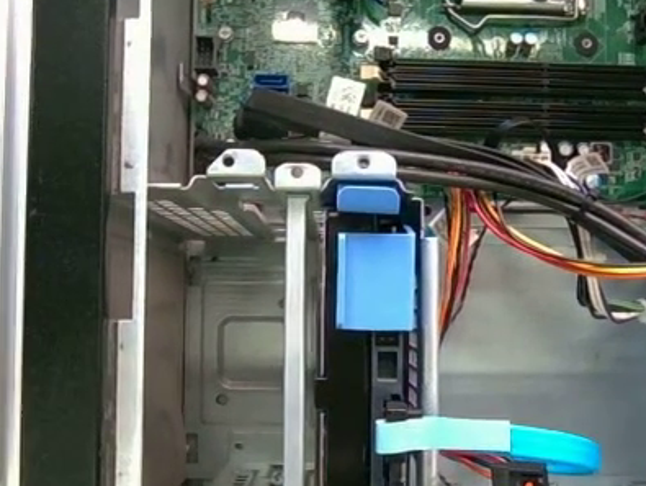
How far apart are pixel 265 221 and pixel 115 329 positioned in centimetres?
10.1

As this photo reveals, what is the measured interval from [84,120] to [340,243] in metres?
0.070

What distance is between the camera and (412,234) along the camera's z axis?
175 millimetres

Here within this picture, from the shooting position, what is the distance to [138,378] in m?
0.163

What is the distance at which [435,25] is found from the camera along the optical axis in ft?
1.069

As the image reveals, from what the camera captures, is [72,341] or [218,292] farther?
[218,292]

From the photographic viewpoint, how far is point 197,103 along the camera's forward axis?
1.058 ft

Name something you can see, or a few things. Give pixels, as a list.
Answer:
- blue data cable (497, 445)

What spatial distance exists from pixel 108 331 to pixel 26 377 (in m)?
0.021

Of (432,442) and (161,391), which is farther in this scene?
(161,391)

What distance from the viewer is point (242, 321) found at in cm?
32.7

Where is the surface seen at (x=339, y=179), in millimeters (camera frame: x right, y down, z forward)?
(5, -17, 177)

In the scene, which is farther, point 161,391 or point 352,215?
point 161,391

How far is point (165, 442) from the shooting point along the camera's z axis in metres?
0.273

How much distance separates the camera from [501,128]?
0.944ft

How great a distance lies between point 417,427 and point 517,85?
0.692 feet

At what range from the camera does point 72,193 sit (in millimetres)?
160

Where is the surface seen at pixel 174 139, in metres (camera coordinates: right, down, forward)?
(-0.065, -0.045, 0.294)
